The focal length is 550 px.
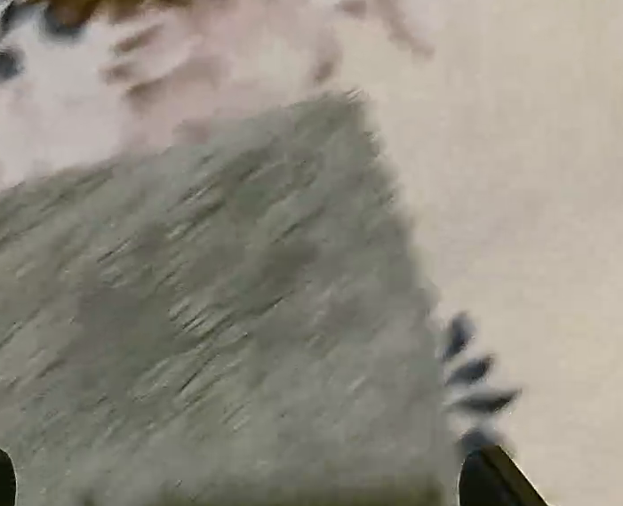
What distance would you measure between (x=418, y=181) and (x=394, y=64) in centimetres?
5.9

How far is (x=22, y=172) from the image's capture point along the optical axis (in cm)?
26.8

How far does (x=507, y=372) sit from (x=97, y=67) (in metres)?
0.263

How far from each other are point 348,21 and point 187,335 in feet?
0.567

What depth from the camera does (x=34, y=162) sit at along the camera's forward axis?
268mm

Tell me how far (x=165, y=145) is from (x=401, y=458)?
0.179m

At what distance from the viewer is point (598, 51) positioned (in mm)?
247

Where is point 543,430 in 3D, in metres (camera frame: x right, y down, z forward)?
(0.112, 0.081, 0.233)

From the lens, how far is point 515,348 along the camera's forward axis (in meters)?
0.240

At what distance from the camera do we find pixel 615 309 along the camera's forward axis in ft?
0.776

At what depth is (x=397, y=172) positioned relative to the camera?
0.824ft

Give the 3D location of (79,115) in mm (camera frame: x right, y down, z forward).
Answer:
(-122, -76, 270)

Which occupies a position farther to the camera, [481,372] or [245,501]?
[481,372]

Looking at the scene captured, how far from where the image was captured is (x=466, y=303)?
24.6cm

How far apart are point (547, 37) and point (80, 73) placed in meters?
0.251

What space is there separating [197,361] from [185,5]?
0.634 ft

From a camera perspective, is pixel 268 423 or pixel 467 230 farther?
pixel 467 230

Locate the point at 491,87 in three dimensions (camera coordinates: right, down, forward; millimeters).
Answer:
(90, -81, 250)

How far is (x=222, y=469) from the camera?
0.651ft

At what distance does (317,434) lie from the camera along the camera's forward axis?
0.200m

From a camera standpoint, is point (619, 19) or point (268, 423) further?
point (619, 19)
